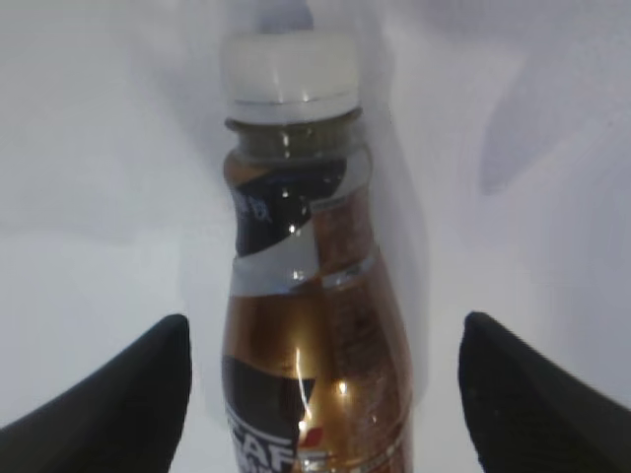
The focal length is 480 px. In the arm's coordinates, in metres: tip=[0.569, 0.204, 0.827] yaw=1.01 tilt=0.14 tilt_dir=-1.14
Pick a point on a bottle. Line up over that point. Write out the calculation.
Bottle: pixel (307, 295)
Where the gripper would land: (325, 348)
Error right in the picture ≈ -0.005 m
Error up in the picture ≈ 0.013 m
Picture right, in the arm's axes = (cos(yaw), sin(yaw)) = (cos(1.01), sin(1.01)) = (0.532, 0.847)
Picture up, in the arm's axes = (-sin(yaw), cos(yaw)) = (-0.847, 0.532)
Move = error right × picture right + error up × picture up = -0.005 × (0.532, 0.847) + 0.013 × (-0.847, 0.532) = (-0.014, 0.003) m
Target = tip + move = (0.569, 0.204) + (-0.014, 0.003) = (0.555, 0.207) m
Length of the move = √((-0.014)² + 0.003²) = 0.014 m
Lined up already (within 0.02 m)? 0.014 < 0.02, so yes
